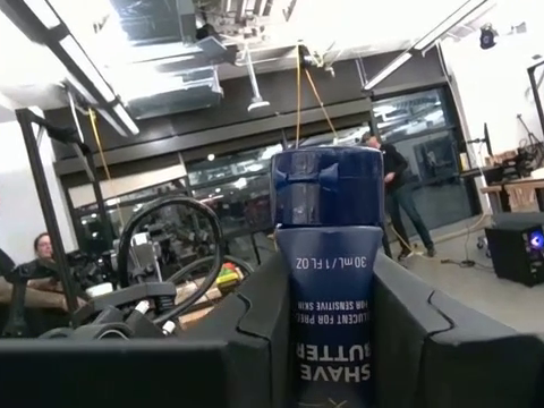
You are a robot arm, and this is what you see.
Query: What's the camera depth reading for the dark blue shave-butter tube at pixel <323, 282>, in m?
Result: 0.08
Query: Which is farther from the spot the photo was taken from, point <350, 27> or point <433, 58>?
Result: point <433, 58>
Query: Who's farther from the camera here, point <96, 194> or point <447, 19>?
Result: point <447, 19>
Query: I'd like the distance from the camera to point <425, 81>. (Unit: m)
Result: 5.18
